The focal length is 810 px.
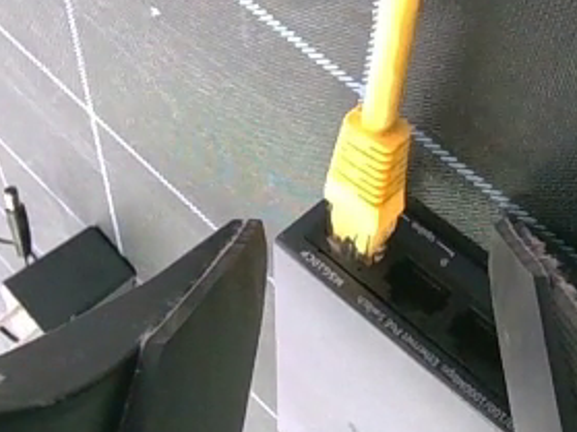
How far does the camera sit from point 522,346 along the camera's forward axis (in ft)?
0.410

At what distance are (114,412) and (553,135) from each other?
81 mm

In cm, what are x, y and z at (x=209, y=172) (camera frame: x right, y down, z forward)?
(-2.2, -1.3, 23.6)

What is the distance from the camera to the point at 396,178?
141 millimetres

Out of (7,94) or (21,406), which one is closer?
(21,406)

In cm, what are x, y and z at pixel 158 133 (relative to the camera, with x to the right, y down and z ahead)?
(-3.8, -2.5, 24.9)

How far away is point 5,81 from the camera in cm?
33.9

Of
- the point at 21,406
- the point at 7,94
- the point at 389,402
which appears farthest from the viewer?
the point at 7,94

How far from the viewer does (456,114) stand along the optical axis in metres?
0.139

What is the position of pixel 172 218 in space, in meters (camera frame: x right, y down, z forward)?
(-0.038, 0.000, 0.284)

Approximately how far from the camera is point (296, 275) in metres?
0.166

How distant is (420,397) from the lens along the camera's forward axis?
0.157 meters

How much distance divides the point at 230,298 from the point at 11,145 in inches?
11.97

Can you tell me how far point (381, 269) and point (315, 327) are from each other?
0.96 inches

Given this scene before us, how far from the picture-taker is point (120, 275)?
35.7 centimetres

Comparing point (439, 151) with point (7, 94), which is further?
point (7, 94)

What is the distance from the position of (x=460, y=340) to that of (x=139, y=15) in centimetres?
11.8

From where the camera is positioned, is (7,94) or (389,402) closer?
(389,402)

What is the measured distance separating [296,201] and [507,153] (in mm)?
80

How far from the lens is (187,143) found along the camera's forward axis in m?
0.237

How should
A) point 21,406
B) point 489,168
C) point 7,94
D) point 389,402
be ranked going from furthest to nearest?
1. point 7,94
2. point 389,402
3. point 489,168
4. point 21,406

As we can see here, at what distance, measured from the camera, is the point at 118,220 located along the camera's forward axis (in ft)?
1.090

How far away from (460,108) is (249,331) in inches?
2.02
